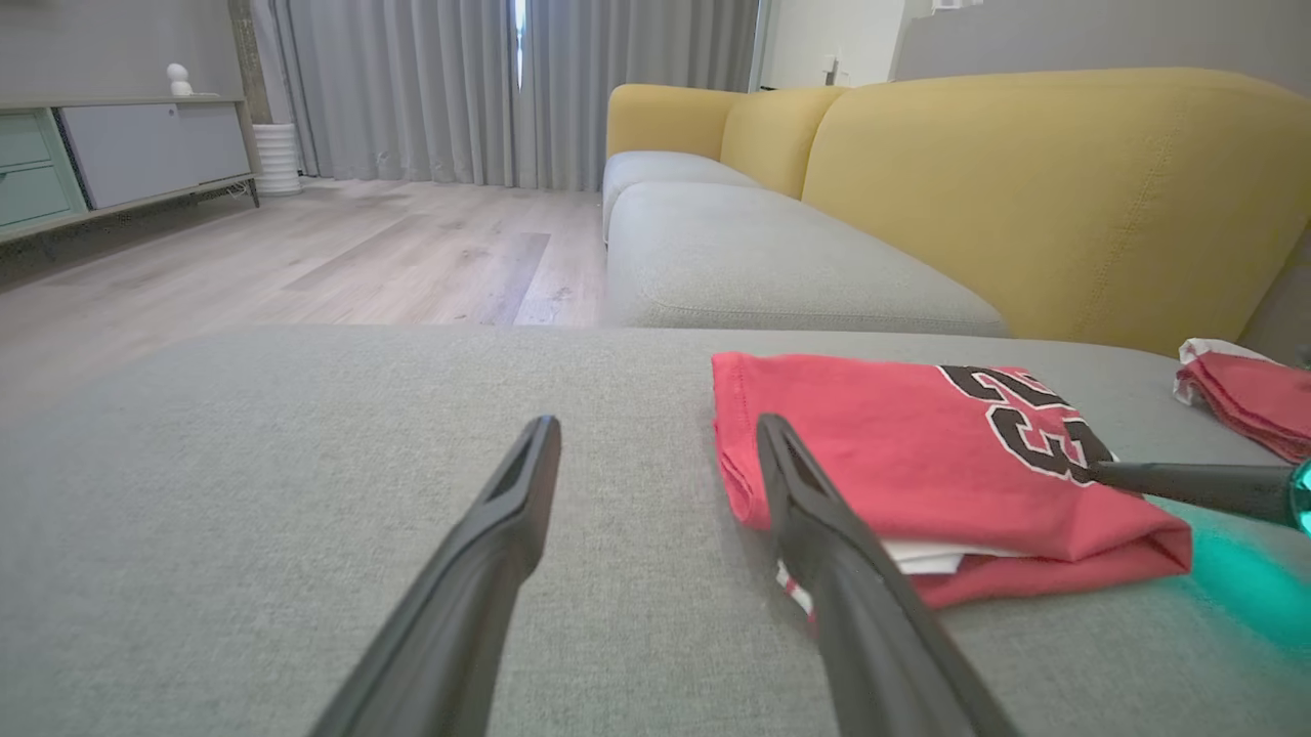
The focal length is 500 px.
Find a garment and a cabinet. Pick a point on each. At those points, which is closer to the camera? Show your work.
Garment: pixel (923, 451), depth ~ 23.2 cm
Cabinet: pixel (112, 155), depth ~ 157.9 cm
Depths: 23.2 < 157.9
Closer: garment
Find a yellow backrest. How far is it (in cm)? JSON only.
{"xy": [1025, 184], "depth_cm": 72.7}
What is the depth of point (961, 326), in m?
0.67
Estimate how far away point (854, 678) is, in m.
0.06
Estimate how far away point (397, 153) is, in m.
3.25
